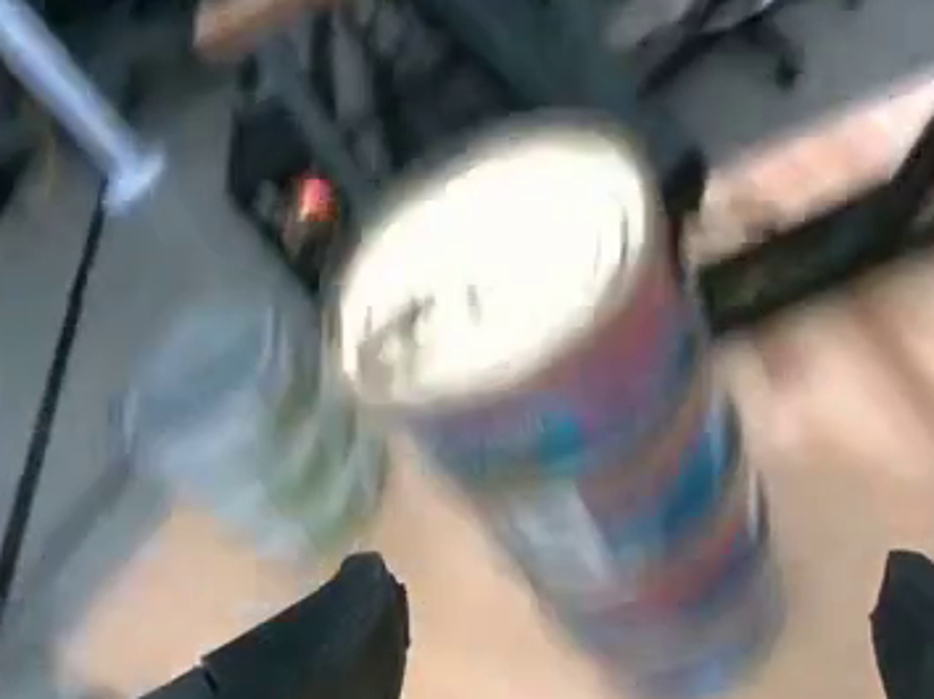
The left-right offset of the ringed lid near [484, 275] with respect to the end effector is 2.8cm left.
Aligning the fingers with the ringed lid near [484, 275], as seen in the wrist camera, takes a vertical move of 2.6cm up.
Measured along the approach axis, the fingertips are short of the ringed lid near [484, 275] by 10.0cm.
